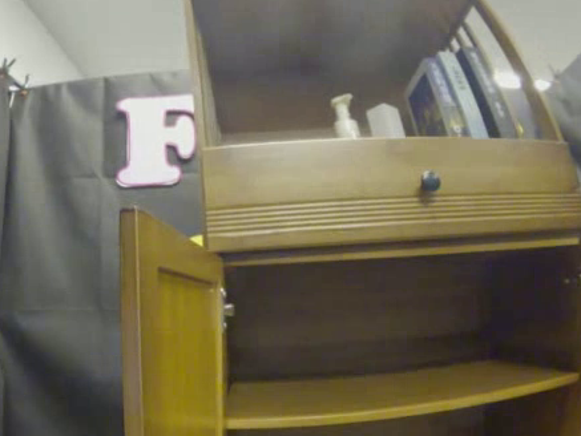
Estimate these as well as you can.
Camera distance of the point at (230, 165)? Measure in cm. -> approximately 40.8 cm
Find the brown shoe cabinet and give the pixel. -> (392, 198)
